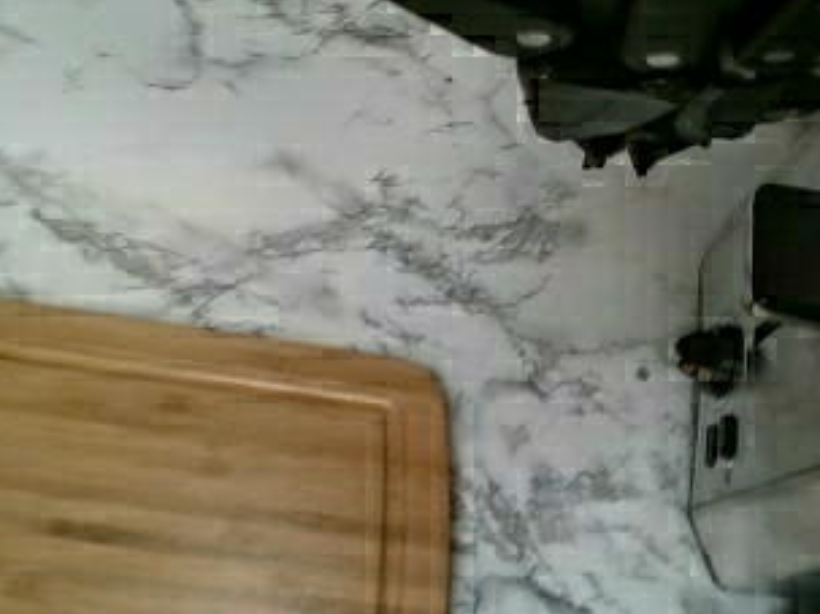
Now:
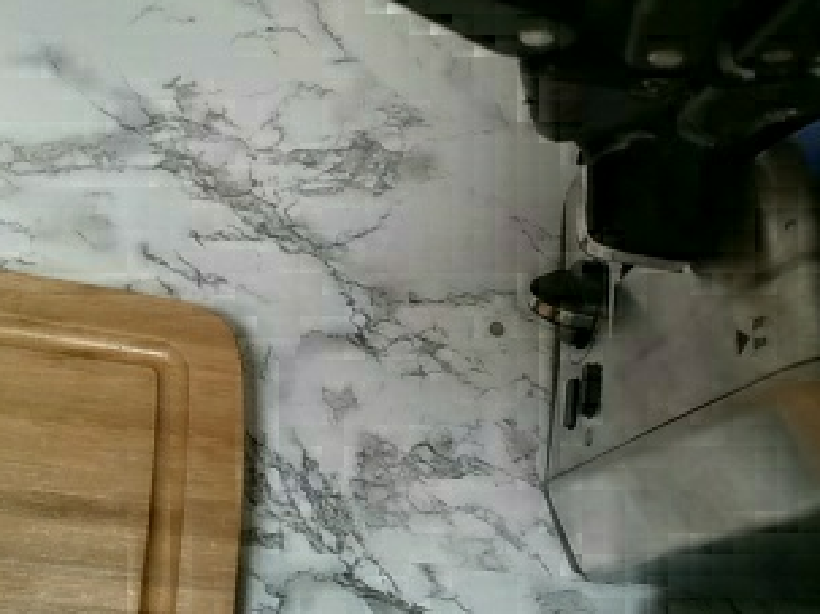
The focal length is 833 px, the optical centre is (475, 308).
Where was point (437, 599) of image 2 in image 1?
[599, 601]
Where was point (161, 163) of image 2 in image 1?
[372, 244]
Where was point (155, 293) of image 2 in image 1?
[372, 350]
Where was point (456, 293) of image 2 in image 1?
[607, 344]
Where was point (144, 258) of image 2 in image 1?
[364, 322]
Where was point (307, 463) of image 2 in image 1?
[492, 488]
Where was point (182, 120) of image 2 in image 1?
[387, 207]
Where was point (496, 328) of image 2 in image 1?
[642, 373]
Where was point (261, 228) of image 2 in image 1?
[450, 293]
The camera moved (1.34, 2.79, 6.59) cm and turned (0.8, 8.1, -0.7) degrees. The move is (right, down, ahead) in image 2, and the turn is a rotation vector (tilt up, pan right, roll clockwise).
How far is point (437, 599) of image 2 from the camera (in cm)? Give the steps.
In image 1: (599, 601)
Lens distortion: small
Corrected for the turn = (599, 601) rotated by (-0.8, -8.1, 0.7) degrees = (477, 612)
Disparity in x = 477 - 437 = 40 px
Pixels from centre = 477 - 475 = 2 px
Depth = (focal length * move right - pixels from centre * move ahead) / disparity = (833 * 1.34 - 2 * 6.59) / 40 = (1116.22 - 13.18) / 40 = 1103.04 / 40 = 27.6 cm
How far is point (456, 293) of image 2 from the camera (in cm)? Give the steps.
In image 1: (607, 344)
Lens distortion: small
Corrected for the turn = (607, 344) rotated by (-0.8, -8.1, 0.7) degrees = (488, 356)
Disparity in y = 356 - 293 = 63 px
Pixels from centre = 356 - 308 = 48 px
Depth = (focal length * move down - pixels from centre * move ahead) / disparity = (833 * 2.79 - 48 * 6.59) / 63 = (2324.07 - 316.32) / 63 = 2007.75 / 63 = 31.9 cm
